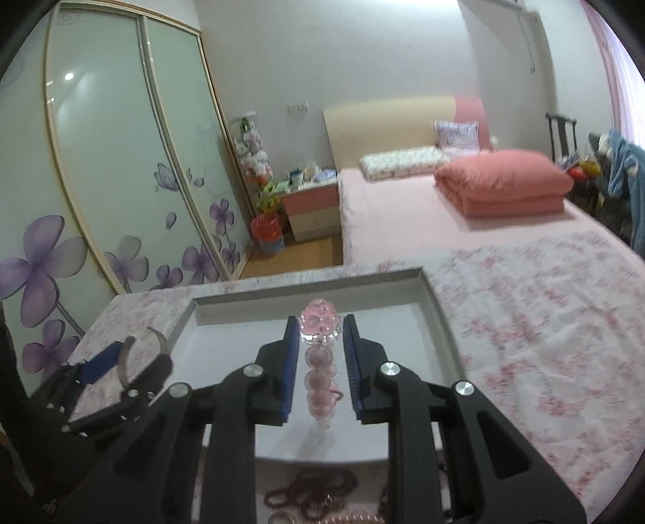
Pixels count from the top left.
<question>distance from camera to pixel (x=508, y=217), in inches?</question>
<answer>It's about 36in away.</answer>
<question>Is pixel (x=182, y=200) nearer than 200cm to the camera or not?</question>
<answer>Yep</answer>
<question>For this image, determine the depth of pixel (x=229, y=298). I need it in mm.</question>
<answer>I'd estimate 330mm.</answer>
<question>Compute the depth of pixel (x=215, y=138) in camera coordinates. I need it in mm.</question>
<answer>Somewhere near 1748mm.</answer>
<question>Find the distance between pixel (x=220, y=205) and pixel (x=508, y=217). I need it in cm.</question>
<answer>Just about 190cm.</answer>
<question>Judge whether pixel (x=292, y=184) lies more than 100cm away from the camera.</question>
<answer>Yep</answer>
